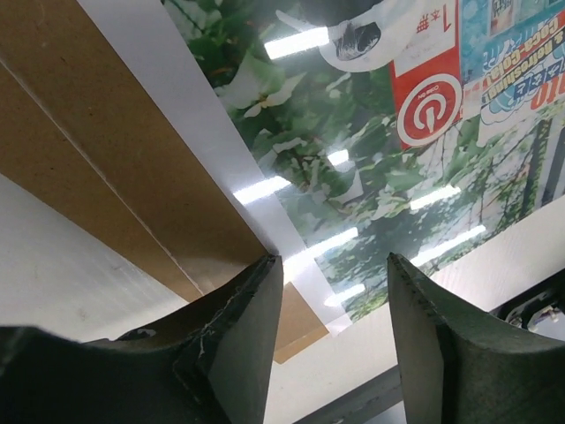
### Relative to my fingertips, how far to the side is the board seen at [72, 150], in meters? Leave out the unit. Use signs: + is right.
-0.062

